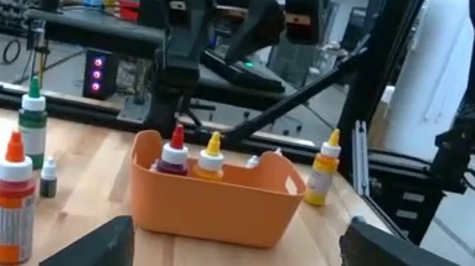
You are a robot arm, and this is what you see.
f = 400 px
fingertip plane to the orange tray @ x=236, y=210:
32 cm
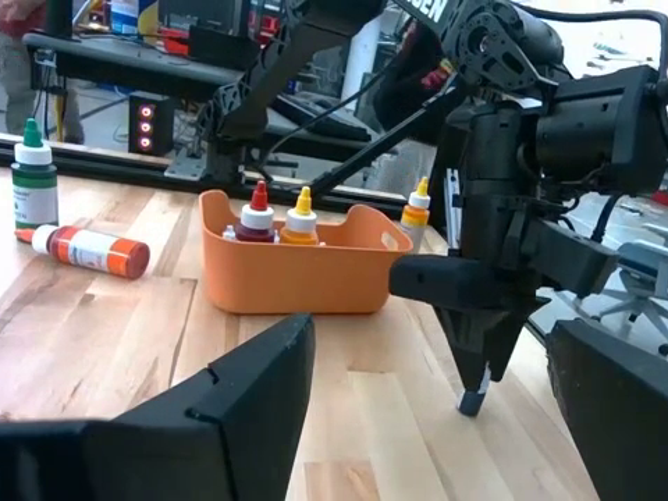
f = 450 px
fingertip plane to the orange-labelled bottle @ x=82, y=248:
31 cm
